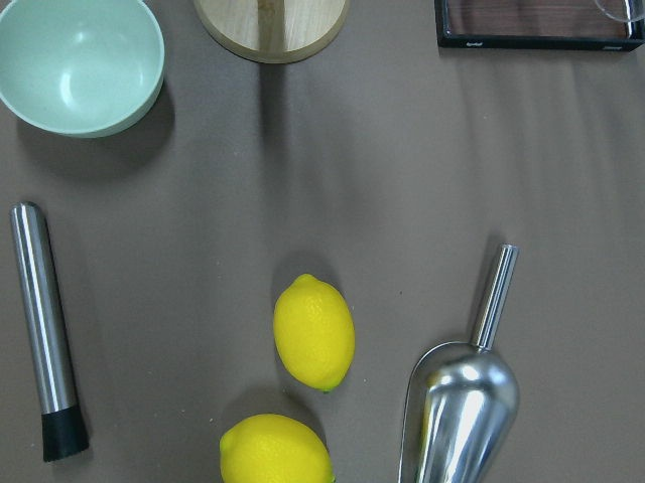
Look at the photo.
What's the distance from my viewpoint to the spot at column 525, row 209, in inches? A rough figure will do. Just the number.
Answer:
17
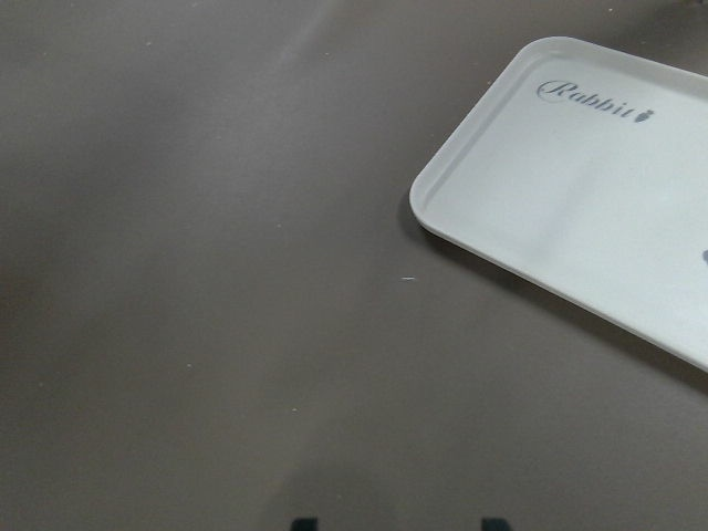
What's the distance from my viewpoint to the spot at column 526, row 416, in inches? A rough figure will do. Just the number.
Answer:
12
